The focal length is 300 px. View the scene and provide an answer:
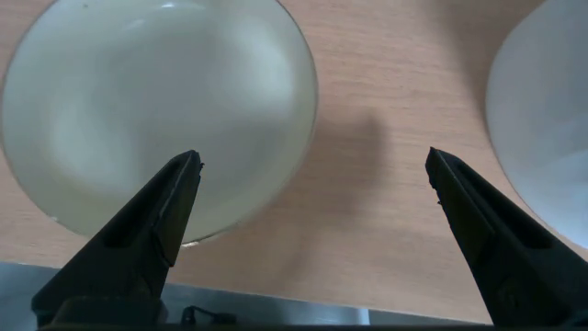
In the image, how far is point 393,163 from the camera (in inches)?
6.59

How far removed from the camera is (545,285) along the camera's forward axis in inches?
2.50

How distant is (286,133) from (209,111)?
48mm

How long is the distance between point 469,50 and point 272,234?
161mm

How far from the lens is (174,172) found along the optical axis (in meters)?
0.101

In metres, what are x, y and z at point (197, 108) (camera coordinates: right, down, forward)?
(-0.055, -0.033, 0.174)

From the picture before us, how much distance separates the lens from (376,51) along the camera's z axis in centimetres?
18.1

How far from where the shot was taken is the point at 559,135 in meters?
0.130

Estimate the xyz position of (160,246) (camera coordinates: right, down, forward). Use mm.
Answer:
(-37, 23, 84)

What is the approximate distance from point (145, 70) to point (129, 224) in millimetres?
126

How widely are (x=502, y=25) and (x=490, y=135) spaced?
7.4cm

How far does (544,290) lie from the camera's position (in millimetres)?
64

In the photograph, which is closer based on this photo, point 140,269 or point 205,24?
point 140,269

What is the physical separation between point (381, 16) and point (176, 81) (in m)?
0.131

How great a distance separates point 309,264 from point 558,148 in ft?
0.418

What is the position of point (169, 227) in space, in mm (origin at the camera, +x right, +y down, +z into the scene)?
(-37, 19, 90)

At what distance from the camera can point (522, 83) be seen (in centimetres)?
14.7

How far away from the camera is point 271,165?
0.159 metres

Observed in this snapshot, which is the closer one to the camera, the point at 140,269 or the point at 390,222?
the point at 140,269

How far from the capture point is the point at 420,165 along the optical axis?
167mm
